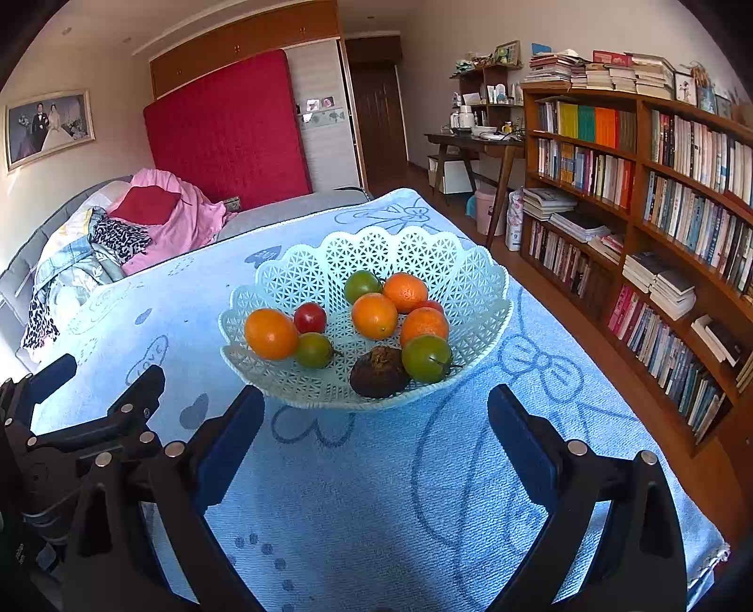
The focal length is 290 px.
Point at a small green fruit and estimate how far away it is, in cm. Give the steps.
Pixel: (313, 350)
Edges: (309, 369), (319, 333)
Span in pixels = √((319 − 309)² + (369 − 333)²) = 37 px
Real span ≈ 2.8 cm
Depth = focal length × real span / span in pixels = 290 × 2.8 / 37 = 21.9 cm
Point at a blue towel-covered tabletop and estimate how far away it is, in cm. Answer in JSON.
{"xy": [377, 495], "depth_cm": 13.7}
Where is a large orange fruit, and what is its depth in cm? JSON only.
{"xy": [271, 333], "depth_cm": 18.9}
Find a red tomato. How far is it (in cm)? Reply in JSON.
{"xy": [309, 317], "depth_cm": 23.6}
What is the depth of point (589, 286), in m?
1.172
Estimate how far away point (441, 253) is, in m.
0.267
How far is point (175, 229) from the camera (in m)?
1.355
